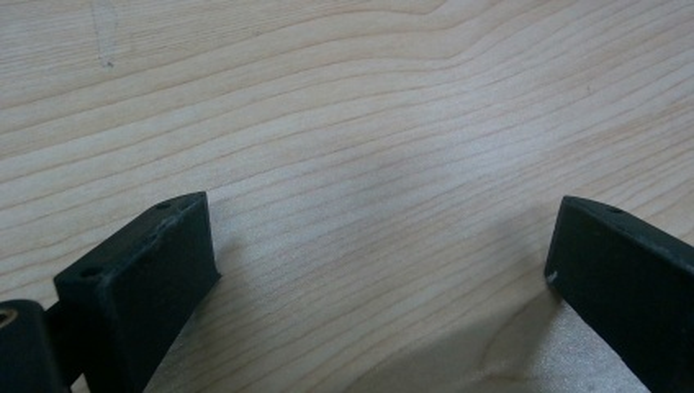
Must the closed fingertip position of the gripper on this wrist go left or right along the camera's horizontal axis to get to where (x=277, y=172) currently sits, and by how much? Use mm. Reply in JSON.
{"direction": "left", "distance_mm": 31}

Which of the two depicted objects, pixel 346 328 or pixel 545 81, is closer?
pixel 346 328

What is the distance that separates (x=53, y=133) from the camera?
0.382 ft

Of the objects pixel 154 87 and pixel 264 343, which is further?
pixel 154 87

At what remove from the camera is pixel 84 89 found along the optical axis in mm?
124

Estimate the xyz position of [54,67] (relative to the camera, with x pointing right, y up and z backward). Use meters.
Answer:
(-0.106, 0.047, -0.128)

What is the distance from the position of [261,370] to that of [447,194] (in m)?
0.071

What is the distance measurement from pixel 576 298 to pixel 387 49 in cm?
10.1

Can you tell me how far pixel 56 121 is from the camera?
0.118 meters

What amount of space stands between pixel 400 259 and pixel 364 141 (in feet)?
0.131

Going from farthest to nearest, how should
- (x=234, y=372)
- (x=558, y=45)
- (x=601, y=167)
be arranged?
(x=558, y=45) > (x=601, y=167) > (x=234, y=372)

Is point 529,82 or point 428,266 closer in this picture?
point 428,266

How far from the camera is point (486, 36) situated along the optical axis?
0.444ft

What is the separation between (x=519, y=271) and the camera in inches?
3.85

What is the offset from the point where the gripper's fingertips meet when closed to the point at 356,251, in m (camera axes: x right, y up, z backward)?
(-0.007, -0.008, 0.014)

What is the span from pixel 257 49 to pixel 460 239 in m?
0.099

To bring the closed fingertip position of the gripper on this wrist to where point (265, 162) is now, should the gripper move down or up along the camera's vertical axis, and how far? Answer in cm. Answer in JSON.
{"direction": "up", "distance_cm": 1.8}

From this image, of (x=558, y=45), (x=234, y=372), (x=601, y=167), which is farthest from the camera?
(x=558, y=45)

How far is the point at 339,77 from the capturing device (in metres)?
0.126

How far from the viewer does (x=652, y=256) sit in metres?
0.061

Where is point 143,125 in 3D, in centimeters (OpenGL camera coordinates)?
(-6.8, 2.4, -11.8)

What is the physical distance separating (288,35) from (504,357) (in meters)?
0.128

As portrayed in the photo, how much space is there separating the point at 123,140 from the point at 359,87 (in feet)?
0.263

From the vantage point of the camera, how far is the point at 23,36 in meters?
0.135

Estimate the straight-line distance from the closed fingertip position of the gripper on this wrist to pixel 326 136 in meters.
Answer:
0.032

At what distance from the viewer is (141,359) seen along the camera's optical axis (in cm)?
6.3

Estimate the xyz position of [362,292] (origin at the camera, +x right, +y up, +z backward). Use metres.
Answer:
(0.004, -0.026, -0.095)
